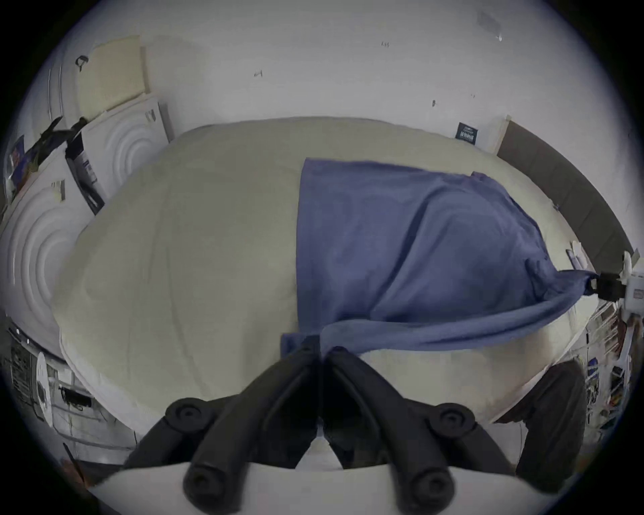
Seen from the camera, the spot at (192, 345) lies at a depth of 17cm.
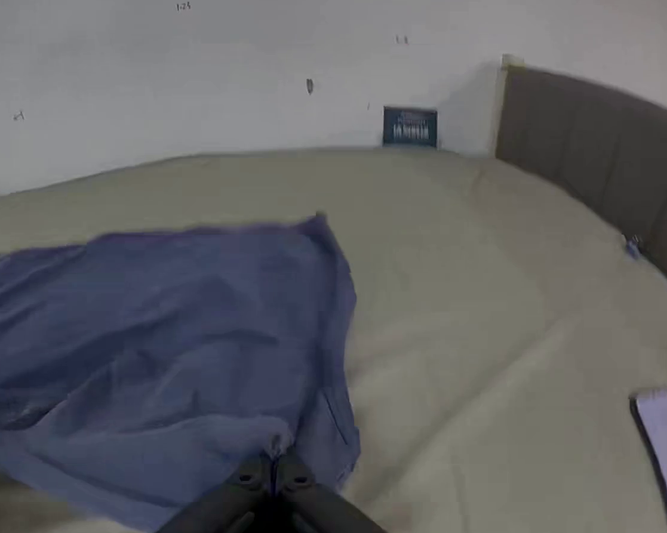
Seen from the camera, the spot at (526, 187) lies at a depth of 63cm.
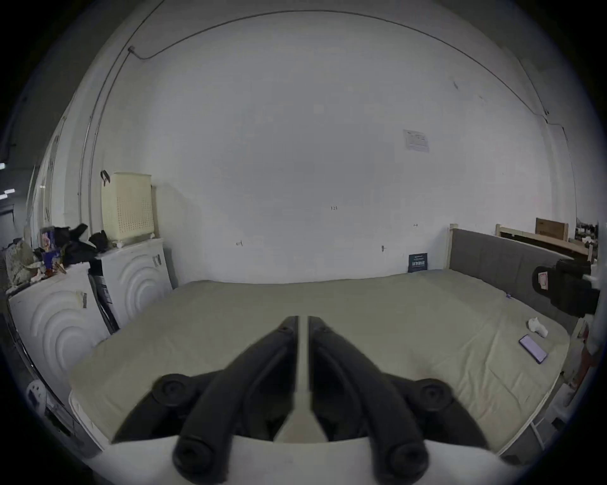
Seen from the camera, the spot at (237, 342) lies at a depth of 56cm.
